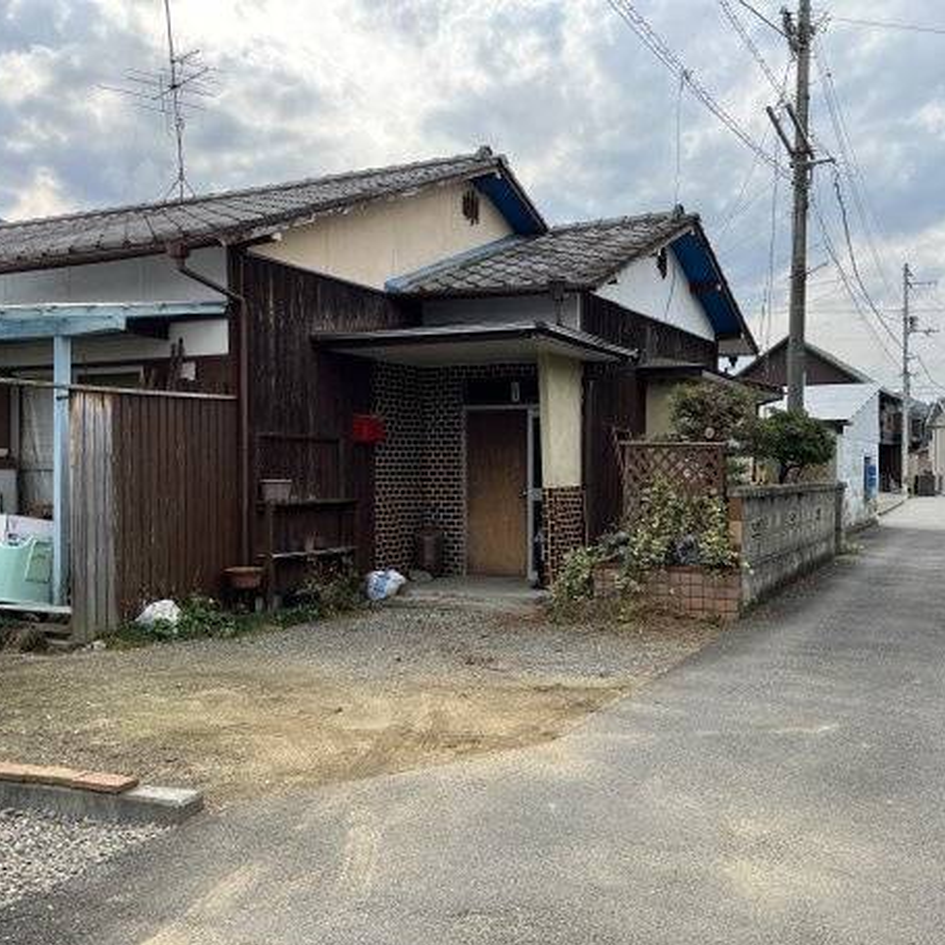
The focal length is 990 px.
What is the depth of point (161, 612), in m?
8.758
